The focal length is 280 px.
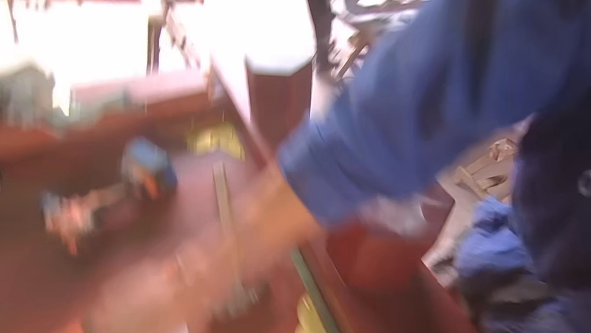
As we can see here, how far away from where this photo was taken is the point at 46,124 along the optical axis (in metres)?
0.631

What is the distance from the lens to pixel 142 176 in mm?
593

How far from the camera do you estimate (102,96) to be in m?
0.750

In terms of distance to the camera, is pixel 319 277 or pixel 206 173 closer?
pixel 319 277

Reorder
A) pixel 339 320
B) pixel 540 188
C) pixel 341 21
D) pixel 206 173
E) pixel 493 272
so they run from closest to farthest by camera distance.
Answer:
pixel 540 188
pixel 493 272
pixel 339 320
pixel 206 173
pixel 341 21

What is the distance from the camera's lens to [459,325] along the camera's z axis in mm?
402

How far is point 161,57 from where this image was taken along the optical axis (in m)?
2.044

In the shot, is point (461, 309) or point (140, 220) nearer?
point (461, 309)

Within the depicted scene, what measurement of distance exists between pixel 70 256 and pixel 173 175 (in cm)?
22.7

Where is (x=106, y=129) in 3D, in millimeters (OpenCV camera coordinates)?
(-471, -92, 702)

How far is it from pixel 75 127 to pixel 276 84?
485mm

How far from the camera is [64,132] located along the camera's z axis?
656 mm

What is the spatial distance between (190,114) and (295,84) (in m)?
0.316

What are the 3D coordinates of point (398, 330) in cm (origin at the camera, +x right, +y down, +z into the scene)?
(15.2, 24.1, 41.6)

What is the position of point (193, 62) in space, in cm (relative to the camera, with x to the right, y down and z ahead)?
(-93.0, -94.7, 256.8)

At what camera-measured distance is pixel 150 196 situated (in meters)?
0.590

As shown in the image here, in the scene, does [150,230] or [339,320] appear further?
[150,230]

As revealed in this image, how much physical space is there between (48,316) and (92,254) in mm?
105

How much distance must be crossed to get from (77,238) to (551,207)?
0.675 metres

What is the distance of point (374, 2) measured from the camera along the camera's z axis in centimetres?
225.6

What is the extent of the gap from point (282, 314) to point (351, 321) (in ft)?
0.372

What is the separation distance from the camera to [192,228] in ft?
1.969

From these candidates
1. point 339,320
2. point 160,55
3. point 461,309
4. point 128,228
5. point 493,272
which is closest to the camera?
point 493,272
